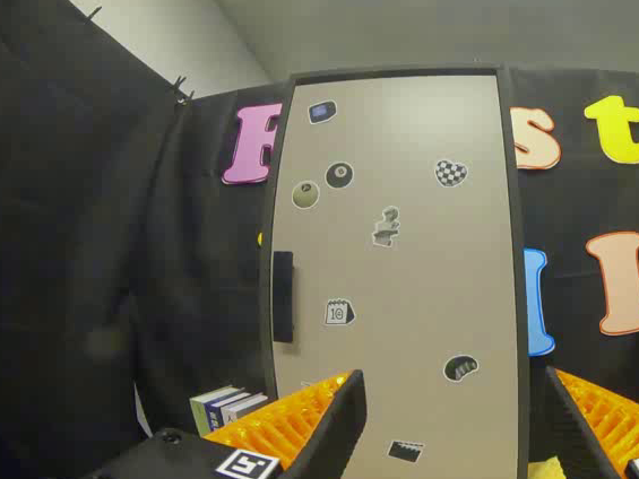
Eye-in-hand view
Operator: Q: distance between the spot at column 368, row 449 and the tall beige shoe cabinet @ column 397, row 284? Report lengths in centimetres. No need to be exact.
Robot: 29
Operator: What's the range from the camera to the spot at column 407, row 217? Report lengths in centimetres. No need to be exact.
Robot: 50
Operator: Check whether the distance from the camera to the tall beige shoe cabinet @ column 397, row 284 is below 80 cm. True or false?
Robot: True.
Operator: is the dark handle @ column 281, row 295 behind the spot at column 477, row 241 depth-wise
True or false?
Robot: True.
